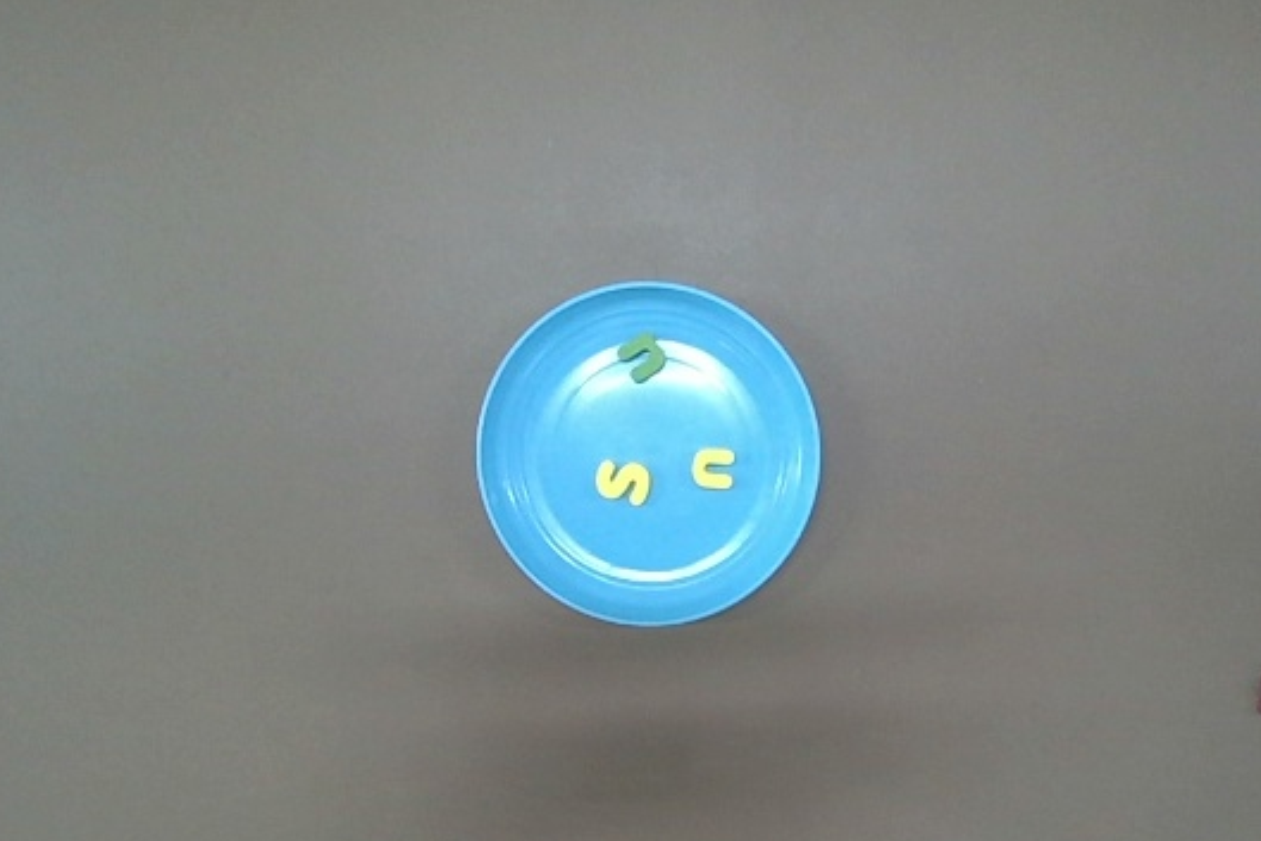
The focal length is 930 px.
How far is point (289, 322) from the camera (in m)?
0.543
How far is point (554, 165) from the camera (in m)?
0.532
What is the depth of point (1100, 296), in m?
0.544
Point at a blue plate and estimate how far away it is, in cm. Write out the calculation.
Pixel: (651, 456)
Edge pixels: (477, 455), (818, 455)
Span in pixels = 818 - 477 = 341 px
True span ≈ 19.7 cm
Distance = focal length * true span / span in pixels = 930 * 19.7 / 341 = 53.7 cm
